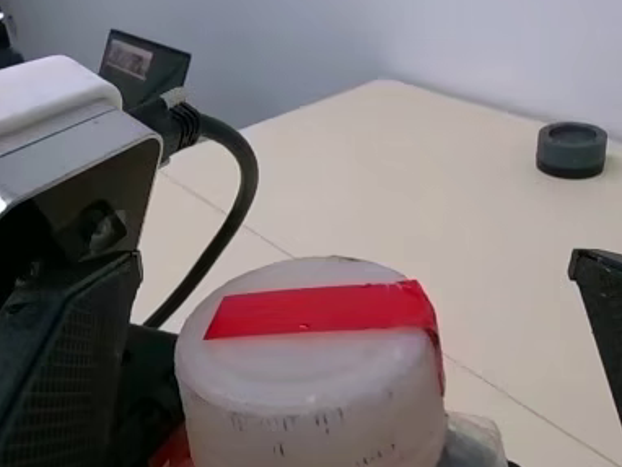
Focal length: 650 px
> In this picture, how far from the camera is pixel x=111, y=137? (Unit: mm) Roughly is fine.
around 120 mm
> Is pixel x=153, y=117 or is pixel x=114, y=264 the farther one from the camera?
pixel x=153, y=117
> Now determine: pixel x=51, y=379 or pixel x=463, y=104, which is farther from the camera?
pixel x=463, y=104
> What distance separates pixel x=347, y=360 from the camera? (Unit: mm) Roughly is fine.
around 94 mm
> What distance is pixel x=232, y=402 from the camera at? (Unit: mm) Roughly is fine.
around 91 mm
> Not the pixel distance, the real one: how far is pixel x=153, y=117 from pixel x=111, y=137? (Unit: mm) Roughly is fine.
around 17 mm
